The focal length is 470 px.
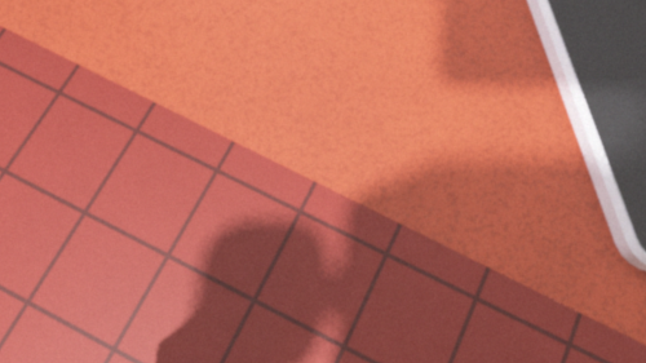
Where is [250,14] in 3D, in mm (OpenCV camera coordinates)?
(-22, -51, 143)

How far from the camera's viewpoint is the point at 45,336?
0.124m

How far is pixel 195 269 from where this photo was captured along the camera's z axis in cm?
12.7

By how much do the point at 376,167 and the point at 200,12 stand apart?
2.84 inches

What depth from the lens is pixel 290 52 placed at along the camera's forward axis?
0.459 feet

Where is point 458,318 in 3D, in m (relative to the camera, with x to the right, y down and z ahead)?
(0.036, 0.036, 0.123)

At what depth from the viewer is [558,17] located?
0.132 m

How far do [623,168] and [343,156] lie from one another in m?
0.075

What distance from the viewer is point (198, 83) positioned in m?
0.138

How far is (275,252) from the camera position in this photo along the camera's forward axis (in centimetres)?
12.7

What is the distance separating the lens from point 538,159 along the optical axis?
0.431 ft

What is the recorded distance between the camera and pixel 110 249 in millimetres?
128

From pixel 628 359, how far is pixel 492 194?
0.054m

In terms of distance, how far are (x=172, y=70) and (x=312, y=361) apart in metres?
0.091

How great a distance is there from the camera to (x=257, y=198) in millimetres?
131

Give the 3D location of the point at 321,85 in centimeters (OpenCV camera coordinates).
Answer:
(-0.1, -2.8, 13.7)
